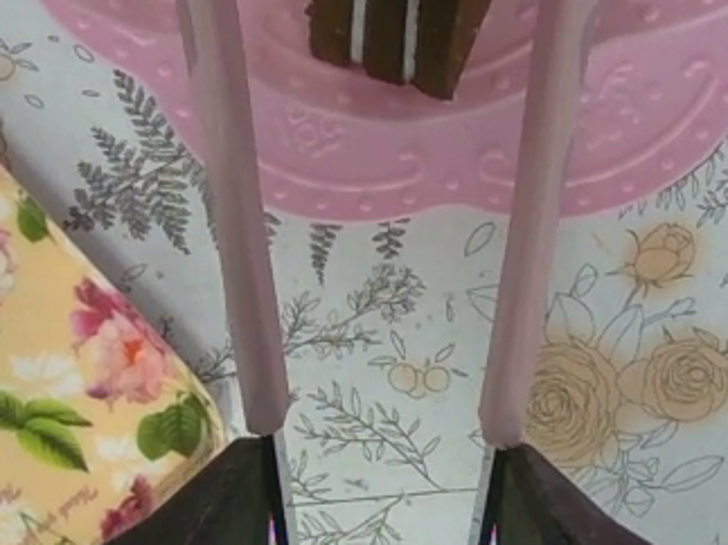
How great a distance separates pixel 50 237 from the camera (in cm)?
30.9

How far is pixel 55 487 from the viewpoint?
1.050ft

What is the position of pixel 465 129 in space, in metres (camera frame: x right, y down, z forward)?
(0.029, -0.041, 0.285)

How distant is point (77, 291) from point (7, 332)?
2.7cm

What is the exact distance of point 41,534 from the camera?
0.32 meters

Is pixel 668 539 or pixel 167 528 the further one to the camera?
pixel 668 539

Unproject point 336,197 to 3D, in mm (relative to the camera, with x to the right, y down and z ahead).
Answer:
(-8, -21, 282)

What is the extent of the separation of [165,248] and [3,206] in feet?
0.17

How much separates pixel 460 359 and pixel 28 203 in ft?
0.46

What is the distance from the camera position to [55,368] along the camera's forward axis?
315 millimetres

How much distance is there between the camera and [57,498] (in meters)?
0.32

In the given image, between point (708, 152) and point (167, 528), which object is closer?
point (167, 528)

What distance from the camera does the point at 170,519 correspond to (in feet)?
0.34

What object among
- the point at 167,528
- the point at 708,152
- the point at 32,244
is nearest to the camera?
the point at 167,528

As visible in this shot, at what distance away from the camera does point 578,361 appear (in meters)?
0.30

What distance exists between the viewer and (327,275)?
12.04 inches

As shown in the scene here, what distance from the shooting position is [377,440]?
1.019ft

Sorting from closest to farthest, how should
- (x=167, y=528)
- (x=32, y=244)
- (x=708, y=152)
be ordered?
(x=167, y=528)
(x=708, y=152)
(x=32, y=244)

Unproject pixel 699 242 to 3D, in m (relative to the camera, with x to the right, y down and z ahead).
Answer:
(0.101, -0.009, 0.293)

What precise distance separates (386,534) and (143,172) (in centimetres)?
13.9

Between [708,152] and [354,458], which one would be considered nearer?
[708,152]

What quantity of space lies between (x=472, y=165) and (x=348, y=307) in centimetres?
6.0

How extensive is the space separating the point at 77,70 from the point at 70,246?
5.5 cm
